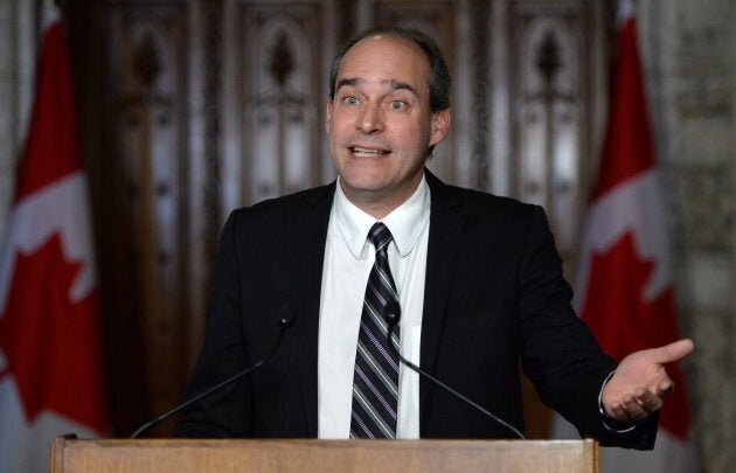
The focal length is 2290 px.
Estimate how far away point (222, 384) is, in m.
4.404
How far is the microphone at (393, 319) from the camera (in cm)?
444.5
